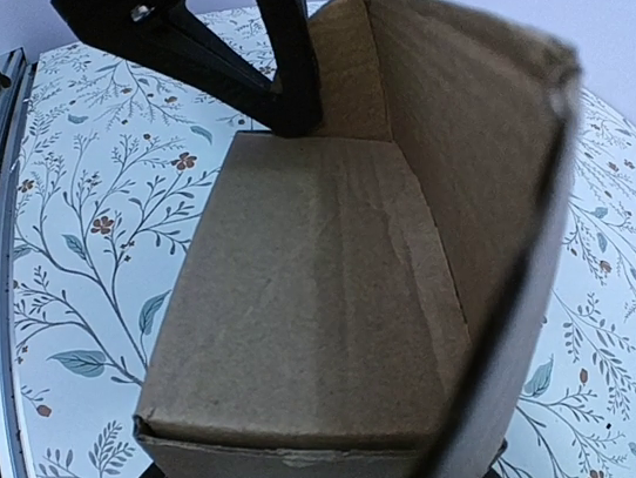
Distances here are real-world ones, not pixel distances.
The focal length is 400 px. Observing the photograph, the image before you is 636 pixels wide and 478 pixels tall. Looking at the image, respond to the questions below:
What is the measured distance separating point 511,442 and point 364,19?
0.625ft

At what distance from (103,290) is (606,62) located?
66.1 centimetres

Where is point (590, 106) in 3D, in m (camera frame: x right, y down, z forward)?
(0.375, -0.183, 0.442)

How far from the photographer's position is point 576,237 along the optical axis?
0.26m

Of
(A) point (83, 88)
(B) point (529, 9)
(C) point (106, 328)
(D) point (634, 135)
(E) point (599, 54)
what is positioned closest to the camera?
(C) point (106, 328)

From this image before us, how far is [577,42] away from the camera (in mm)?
472

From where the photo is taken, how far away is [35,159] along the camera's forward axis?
0.27m

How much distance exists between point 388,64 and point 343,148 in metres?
0.03

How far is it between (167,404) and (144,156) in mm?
260

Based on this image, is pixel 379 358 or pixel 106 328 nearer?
pixel 379 358

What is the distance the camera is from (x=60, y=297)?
19.2 centimetres

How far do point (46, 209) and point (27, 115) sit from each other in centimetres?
16.2

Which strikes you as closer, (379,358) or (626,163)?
(379,358)

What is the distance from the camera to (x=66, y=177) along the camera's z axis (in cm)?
25.7

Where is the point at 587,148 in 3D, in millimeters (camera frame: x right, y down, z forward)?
(290, -98, 357)

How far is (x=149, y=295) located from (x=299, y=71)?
14.7cm

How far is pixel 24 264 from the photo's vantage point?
20.3cm

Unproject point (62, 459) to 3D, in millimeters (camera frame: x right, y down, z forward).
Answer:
(-115, 100, 136)

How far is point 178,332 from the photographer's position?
6.8cm

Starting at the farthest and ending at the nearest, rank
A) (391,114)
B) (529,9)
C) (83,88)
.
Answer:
(529,9), (83,88), (391,114)

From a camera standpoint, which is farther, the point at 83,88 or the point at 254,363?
the point at 83,88

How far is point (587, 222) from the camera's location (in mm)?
276

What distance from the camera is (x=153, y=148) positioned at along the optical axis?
0.28m
